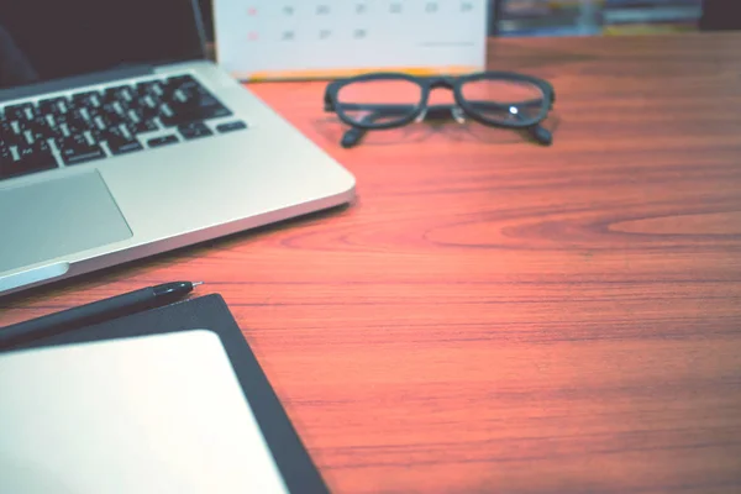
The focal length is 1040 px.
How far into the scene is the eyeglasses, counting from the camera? 65.7 cm
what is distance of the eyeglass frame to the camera 62.5 cm
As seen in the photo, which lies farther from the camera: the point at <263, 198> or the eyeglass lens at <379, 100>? the eyeglass lens at <379, 100>
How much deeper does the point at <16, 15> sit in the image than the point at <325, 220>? 9.6 cm
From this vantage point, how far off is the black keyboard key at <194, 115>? 57.7 cm
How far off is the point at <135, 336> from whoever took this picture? 44.4 cm
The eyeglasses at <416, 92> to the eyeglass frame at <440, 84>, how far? 3.4 cm
